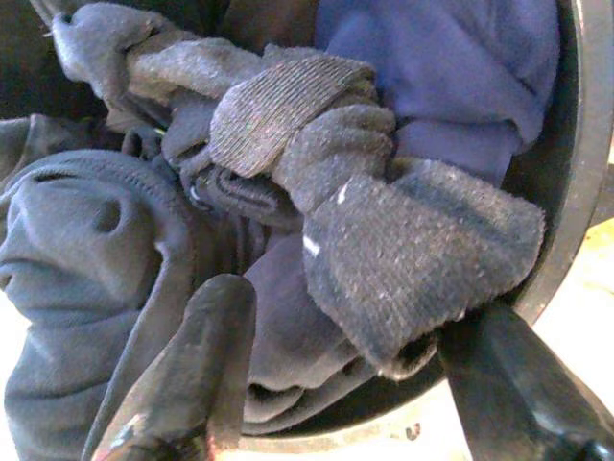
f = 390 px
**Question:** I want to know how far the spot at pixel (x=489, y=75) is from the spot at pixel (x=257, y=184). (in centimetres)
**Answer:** 8 centimetres

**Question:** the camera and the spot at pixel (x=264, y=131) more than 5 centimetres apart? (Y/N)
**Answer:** Y

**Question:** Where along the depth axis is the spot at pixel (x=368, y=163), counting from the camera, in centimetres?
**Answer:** 10 centimetres

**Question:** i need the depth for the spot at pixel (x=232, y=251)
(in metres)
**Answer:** 0.16 metres

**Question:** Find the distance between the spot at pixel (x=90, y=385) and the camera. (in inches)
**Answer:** 5 inches

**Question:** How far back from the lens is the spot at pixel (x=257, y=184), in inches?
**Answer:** 5 inches

